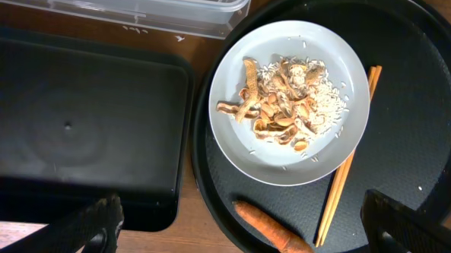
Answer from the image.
- By how much should the gripper move forward to bring its tips level with the black tray near 414,161? A rough figure will do.
- 20 cm
- What move in the plane perpendicular to the gripper's axis makes the tool tip face the orange carrot near 252,216 head-on? A rough figure will do.
- 1 cm right, then 16 cm down
- What is the remaining forward travel for the fingers to reach the orange carrot near 252,216? A rough figure will do.
- 14 cm
